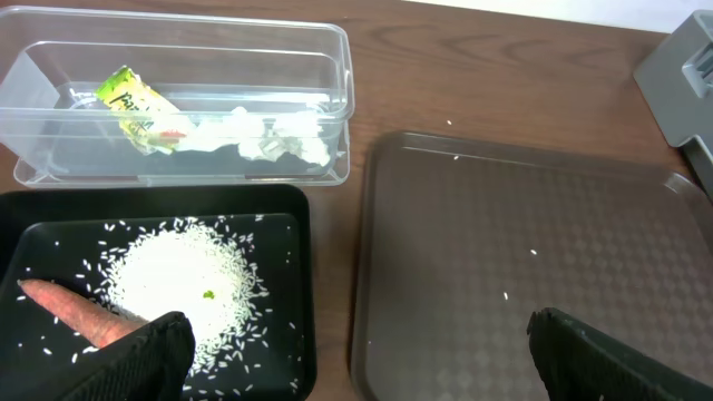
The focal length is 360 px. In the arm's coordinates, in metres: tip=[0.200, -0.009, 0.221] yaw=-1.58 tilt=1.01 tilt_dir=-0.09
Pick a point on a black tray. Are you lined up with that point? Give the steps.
Black tray: pixel (50, 216)
Spot straight below the gripper: (319, 391)
Gap right in the image ≈ -0.257 m
Gap up in the image ≈ 0.139 m
Image right, in the arm's axes = (cos(yaw), sin(yaw)) = (cos(-1.58), sin(-1.58)) = (-0.009, -1.000)
Image up, in the arm's axes = (-sin(yaw), cos(yaw)) = (1.000, -0.009)
Move = gap right × image right + gap up × image up = -0.257 × (-0.009, -1.000) + 0.139 × (1.000, -0.009) = (0.141, 0.256) m
Goal = tip + move = (0.200, -0.009) + (0.141, 0.256) = (0.341, 0.247) m
Length of the move = √(0.141² + 0.256²) = 0.292 m
Lined up (within 0.02 m)? 0.292 ≥ 0.02, so no
